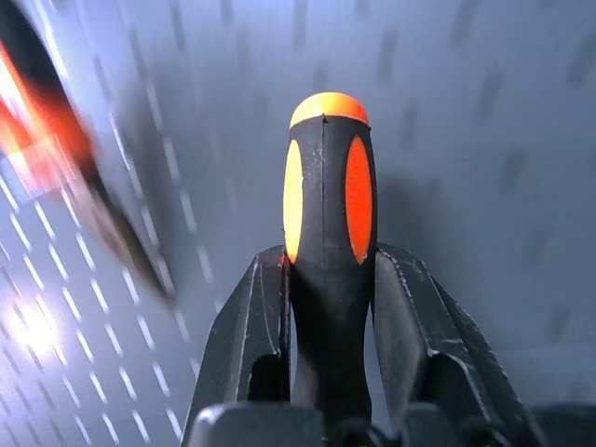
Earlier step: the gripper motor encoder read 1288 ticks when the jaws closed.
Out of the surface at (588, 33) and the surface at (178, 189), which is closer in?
surface at (588, 33)
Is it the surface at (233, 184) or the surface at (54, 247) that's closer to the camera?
surface at (233, 184)
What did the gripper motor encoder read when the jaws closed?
The encoder read 1288 ticks when the jaws closed.
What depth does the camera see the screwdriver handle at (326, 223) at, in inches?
3.3
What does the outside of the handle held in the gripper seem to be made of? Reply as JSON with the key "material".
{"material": "plastic or rubber"}
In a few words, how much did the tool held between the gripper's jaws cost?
Can't tell from the photo.
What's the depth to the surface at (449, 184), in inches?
4.7
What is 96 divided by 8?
96 divided by 8 is 12.
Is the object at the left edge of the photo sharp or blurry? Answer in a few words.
Blurry and out of focus.
